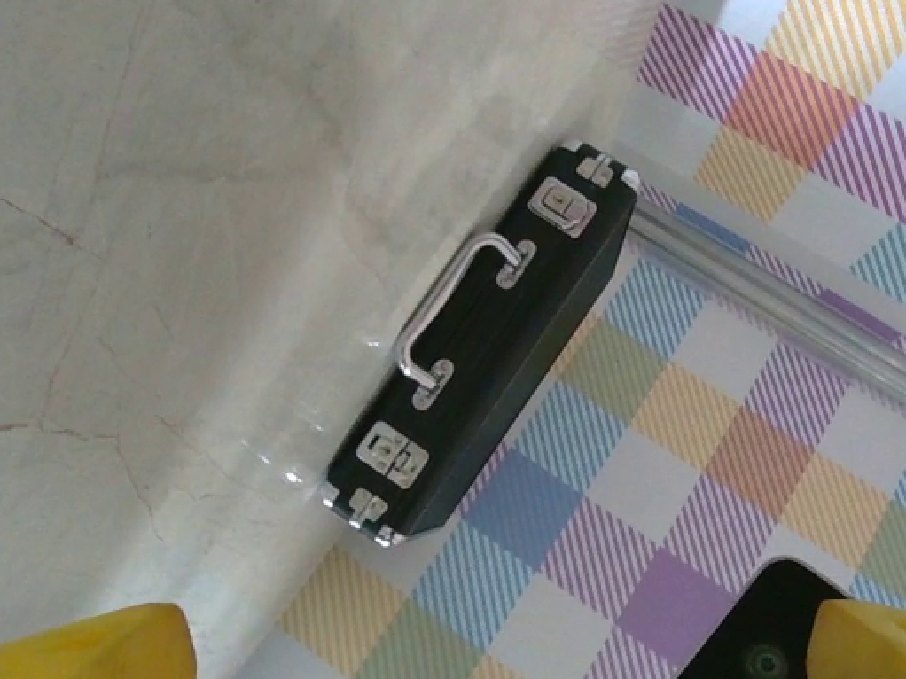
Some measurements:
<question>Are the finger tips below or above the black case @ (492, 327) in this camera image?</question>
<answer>below</answer>
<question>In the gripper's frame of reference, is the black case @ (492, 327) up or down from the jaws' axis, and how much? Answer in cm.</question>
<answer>down: 9.7 cm</answer>
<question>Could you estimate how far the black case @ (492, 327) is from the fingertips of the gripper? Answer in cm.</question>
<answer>36.1 cm</answer>
